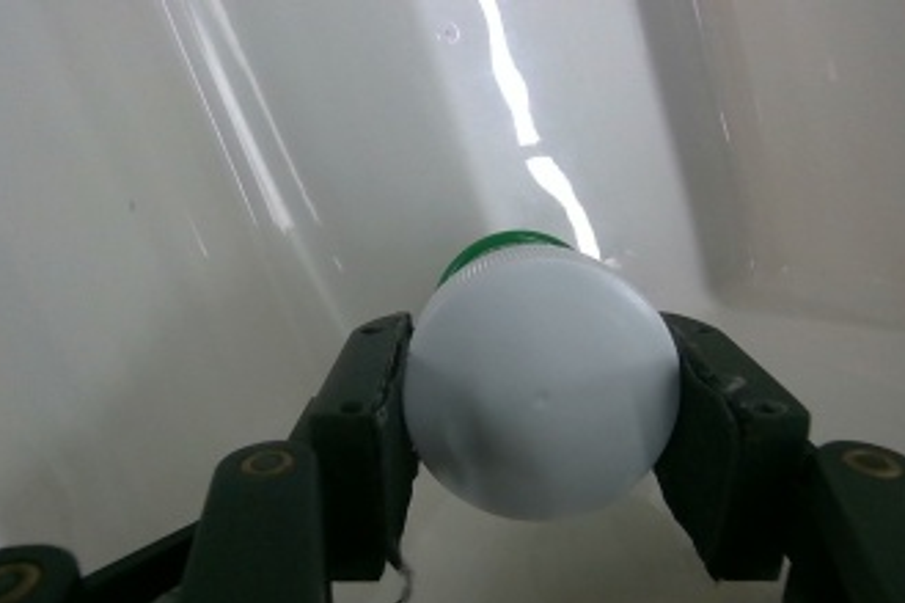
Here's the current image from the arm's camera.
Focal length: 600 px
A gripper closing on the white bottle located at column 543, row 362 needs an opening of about 4 cm.
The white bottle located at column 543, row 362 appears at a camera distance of 9 cm.
